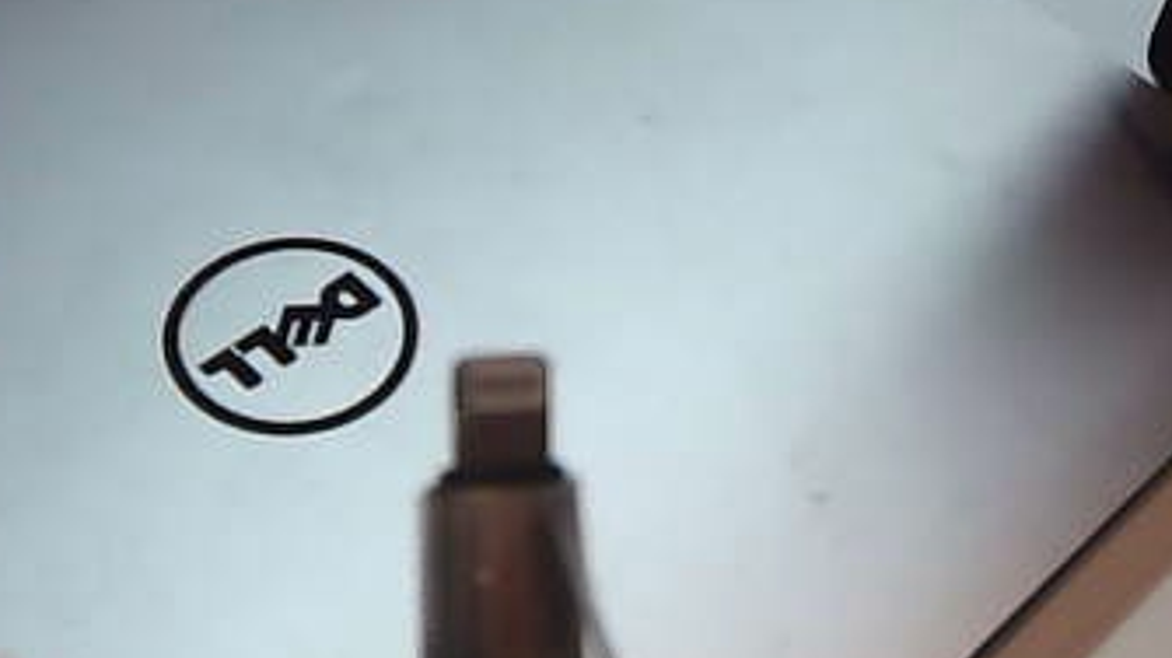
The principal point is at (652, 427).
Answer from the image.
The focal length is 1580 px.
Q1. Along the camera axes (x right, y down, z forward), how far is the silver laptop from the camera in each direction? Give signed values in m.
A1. (-0.101, -0.019, 0.255)

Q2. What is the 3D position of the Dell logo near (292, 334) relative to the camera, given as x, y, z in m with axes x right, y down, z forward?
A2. (-0.059, -0.015, 0.258)

